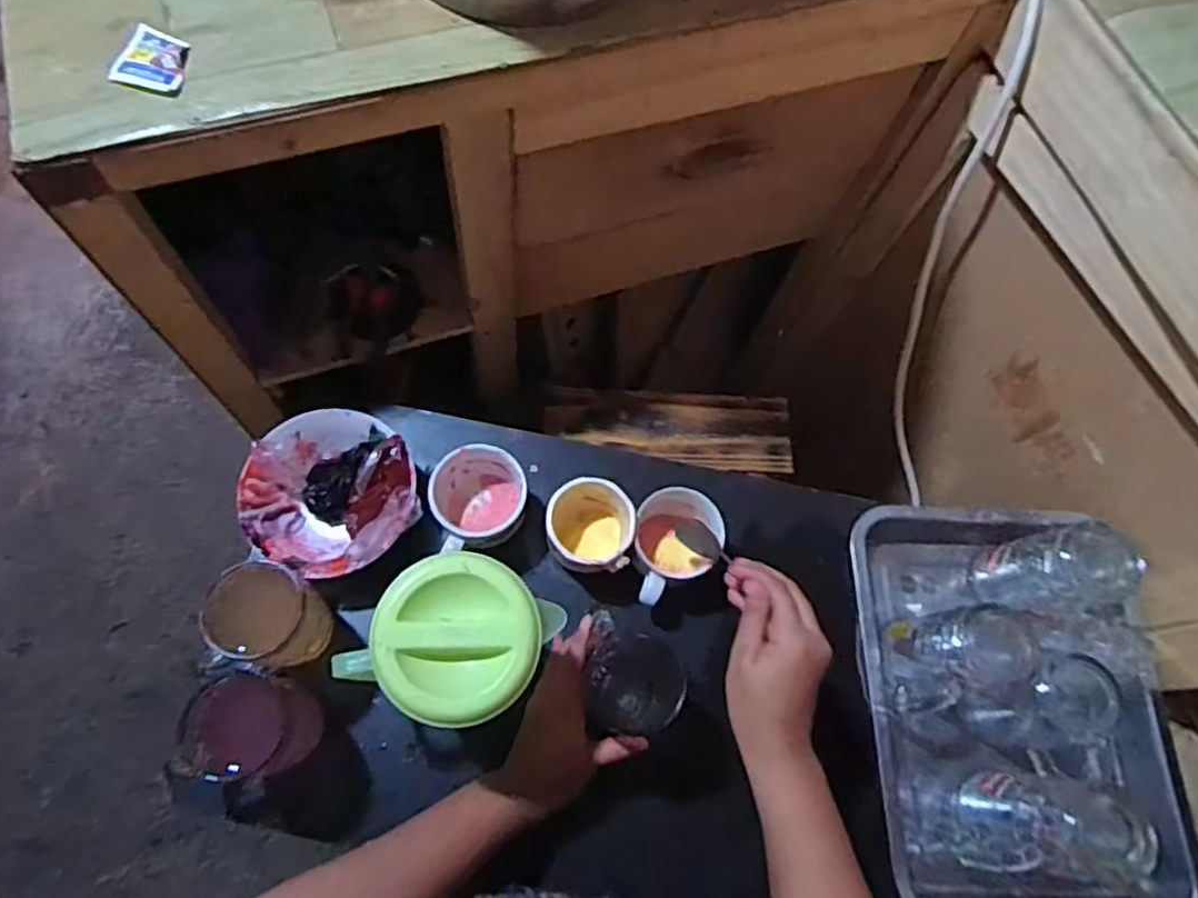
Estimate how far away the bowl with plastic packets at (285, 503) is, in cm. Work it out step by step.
Opposite edges: (235, 496), (418, 496)
Physical span ~ 16.8 cm
Span in the image = 418 - 235 = 183 px
Focal length ~ 720 px
Depth = focal length * physical span / span in the image = 720 * 16.8 / 183 = 66.1 cm
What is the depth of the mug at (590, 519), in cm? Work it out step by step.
Opposite edges: (588, 476), (588, 573)
Physical span ~ 8.9 cm
Span in the image = 573 - 476 = 97 px
Depth = focal length * physical span / span in the image = 720 * 8.9 / 97 = 66.1 cm
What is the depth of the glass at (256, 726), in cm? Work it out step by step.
Opposite edges: (177, 726), (324, 726)
Physical span ~ 11.7 cm
Span in the image = 324 - 177 = 147 px
Depth = focal length * physical span / span in the image = 720 * 11.7 / 147 = 57.3 cm
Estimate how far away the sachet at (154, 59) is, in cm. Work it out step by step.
Opposite edges: (112, 62), (184, 81)
Physical span ~ 5.2 cm
Span in the image = sqrt((184 - 112)**2 + (81 - 62)**2) = 74 px
Depth = focal length * physical span / span in the image = 720 * 5.2 / 74 = 50.6 cm
